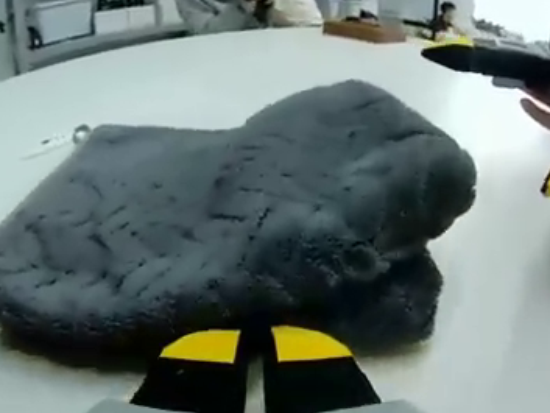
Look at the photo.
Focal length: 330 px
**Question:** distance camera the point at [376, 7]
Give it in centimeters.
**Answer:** 404.0 centimeters.

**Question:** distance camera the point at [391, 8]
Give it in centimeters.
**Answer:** 471.9 centimeters.

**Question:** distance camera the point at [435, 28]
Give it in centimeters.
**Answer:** 171.2 centimeters.

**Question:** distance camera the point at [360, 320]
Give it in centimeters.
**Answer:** 13.4 centimeters.

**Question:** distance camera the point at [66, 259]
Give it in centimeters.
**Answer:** 12.8 centimeters.

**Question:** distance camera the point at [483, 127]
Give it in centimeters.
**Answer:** 39.7 centimeters.

